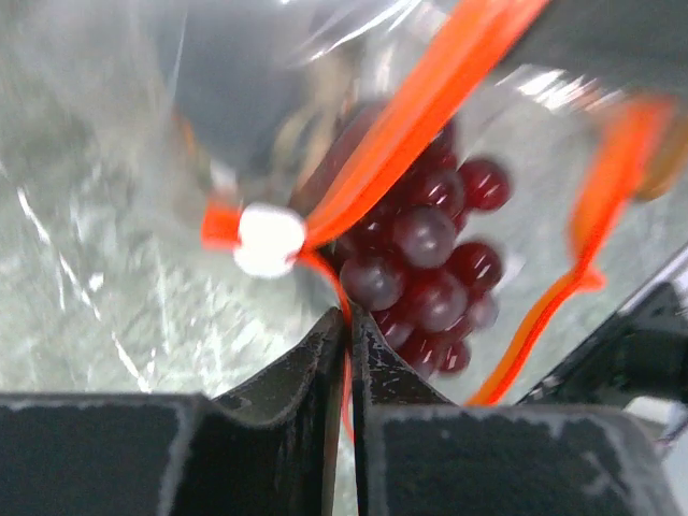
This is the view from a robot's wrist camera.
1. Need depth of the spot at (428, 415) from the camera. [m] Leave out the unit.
0.034
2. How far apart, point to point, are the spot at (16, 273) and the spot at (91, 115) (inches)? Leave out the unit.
4.0
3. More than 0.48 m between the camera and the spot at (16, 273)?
No
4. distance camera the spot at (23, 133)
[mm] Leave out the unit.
271
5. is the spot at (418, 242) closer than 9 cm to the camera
No
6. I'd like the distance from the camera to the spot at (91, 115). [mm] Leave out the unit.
284
